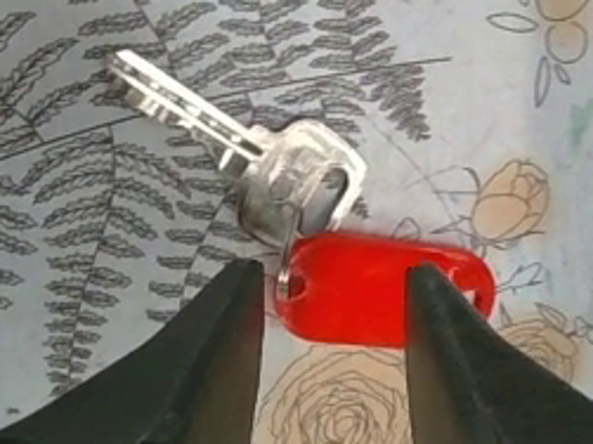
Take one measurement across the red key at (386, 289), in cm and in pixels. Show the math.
Physical span ≈ 2.1 cm
Edge pixels: (381, 344), (391, 239)
Span in the image = √((391 - 381)² + (344 - 239)²) = 105 px
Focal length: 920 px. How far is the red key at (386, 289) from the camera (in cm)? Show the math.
Distance from the camera = focal length · physical span / span in the image = 920 · 2.1 / 105 = 18.4 cm
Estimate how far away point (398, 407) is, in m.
0.190
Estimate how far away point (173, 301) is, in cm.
16.8
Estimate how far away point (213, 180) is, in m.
0.167
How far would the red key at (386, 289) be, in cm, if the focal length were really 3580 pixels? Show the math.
Distance from the camera = focal length · physical span / span in the image = 3580 · 2.1 / 105 = 71.6 cm
